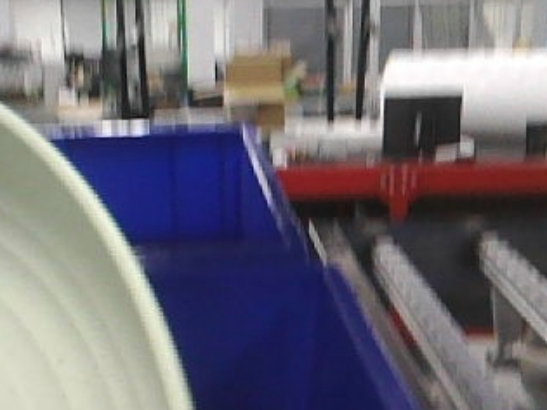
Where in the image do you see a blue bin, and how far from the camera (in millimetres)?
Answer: (x=250, y=313), 699 mm
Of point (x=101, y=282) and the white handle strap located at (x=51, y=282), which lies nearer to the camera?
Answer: The camera can't see the white handle strap from here.
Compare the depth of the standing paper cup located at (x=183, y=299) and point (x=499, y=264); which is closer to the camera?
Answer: I don't see a standing paper cup.
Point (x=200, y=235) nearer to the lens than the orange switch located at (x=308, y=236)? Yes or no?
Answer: I'd need a view that shows the orange switch, and this one doesn't.
